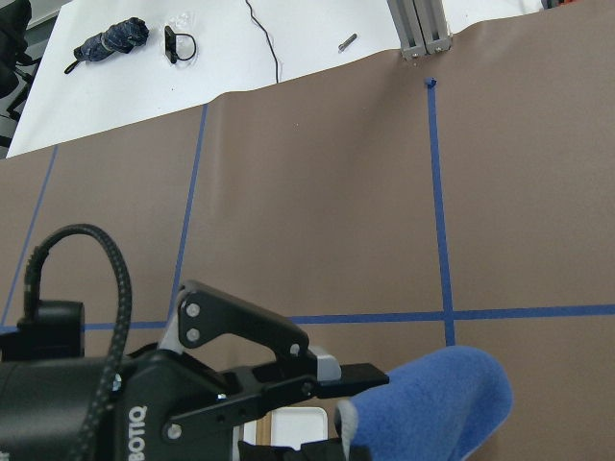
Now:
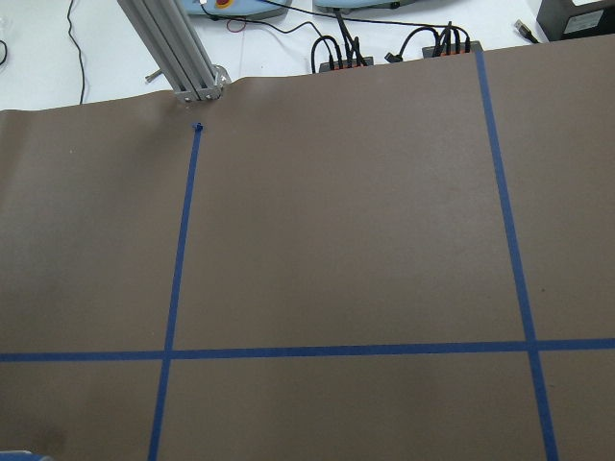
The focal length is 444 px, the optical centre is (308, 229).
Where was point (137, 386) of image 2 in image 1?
[422, 347]
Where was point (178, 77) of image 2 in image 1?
[411, 31]
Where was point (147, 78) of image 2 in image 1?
[340, 46]
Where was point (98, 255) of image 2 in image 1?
[349, 222]
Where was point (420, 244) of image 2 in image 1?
out of view
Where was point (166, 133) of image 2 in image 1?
[395, 93]
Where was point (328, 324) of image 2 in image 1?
out of view
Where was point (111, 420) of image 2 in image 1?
hidden
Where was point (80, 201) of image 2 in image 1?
[318, 171]
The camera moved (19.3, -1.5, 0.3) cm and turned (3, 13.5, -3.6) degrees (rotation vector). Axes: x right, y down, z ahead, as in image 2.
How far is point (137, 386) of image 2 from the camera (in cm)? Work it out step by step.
In image 1: (422, 347)
Lens distortion: small
Without the rotation = (422, 347) rotated by (-3, -13.5, 3.6) degrees = (308, 372)
Shift in x = 308 - 137 = 171 px
Pixels from centre = 308 - 308 = 0 px
Depth = (focal length × move right - pixels from centre × move ahead) / shift = (444 × 19.3 - 0 × 0.3) / 171 = (8569.2 - 0) / 171 = 8569.2 / 171 = 50.1 cm
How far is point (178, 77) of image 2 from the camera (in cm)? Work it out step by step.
In image 1: (411, 31)
Lens distortion: small
Without the rotation = (411, 31) rotated by (-3, -13.5, 3.6) degrees = (314, 67)
Shift in x = 314 - 178 = 136 px
Pixels from centre = 314 - 308 = 6 px
Depth = (focal length × move right - pixels from centre × move ahead) / shift = (444 × 19.3 - 6 × 0.3) / 136 = (8569.2 - 1.8) / 136 = 8567.4 / 136 = 63.0 cm
